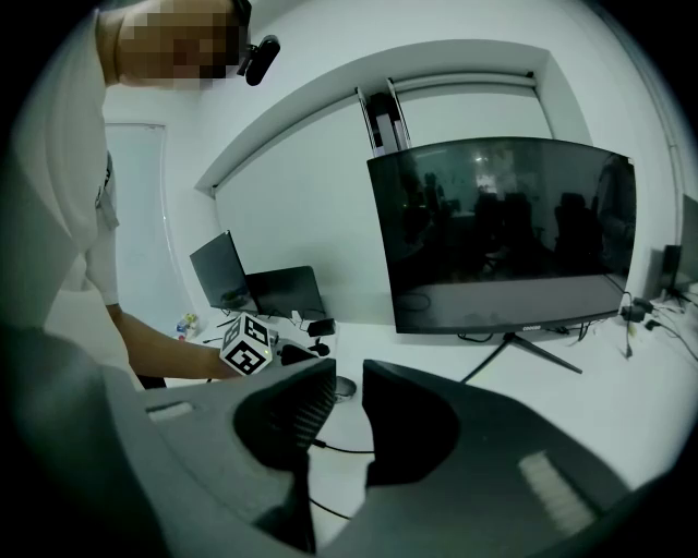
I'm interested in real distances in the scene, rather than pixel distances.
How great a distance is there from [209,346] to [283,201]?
0.84 meters

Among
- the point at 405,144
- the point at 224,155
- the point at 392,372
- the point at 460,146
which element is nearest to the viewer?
the point at 392,372

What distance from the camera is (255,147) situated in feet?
2.54

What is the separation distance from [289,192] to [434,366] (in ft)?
3.14

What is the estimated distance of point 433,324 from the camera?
0.33 metres

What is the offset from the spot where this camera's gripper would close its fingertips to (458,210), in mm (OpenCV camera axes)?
(188, -164, 127)

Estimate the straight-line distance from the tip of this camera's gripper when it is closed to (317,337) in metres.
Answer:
0.52

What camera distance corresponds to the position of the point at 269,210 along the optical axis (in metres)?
0.87

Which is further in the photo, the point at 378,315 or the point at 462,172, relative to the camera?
the point at 378,315

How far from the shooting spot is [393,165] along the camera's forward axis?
24.7 centimetres

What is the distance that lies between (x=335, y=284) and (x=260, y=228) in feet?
1.99

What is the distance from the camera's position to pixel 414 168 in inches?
9.29

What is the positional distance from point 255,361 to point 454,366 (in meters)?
0.43

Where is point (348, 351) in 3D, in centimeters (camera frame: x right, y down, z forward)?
(-0.4, 22.9, 48.3)

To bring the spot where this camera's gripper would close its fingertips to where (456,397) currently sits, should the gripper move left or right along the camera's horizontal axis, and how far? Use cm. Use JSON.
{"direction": "right", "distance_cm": 5.0}

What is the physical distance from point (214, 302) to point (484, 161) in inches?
50.28

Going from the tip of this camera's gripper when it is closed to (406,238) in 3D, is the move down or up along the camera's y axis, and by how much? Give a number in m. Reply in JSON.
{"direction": "up", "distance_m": 0.125}

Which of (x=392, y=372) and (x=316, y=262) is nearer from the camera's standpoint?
(x=392, y=372)

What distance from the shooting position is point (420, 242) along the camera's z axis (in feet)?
0.92

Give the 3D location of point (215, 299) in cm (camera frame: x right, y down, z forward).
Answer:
(-79.2, 12.8, 80.9)

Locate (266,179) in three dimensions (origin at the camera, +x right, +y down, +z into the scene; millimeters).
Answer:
(-482, -571, 814)

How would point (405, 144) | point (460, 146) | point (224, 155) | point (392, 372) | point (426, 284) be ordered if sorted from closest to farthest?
point (392, 372)
point (460, 146)
point (426, 284)
point (405, 144)
point (224, 155)

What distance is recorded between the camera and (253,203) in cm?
90.0

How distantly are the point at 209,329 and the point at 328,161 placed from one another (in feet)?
3.75

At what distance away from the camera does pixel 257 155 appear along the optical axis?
0.79 metres

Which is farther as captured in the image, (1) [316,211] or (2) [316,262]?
(2) [316,262]

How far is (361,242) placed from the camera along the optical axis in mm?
726
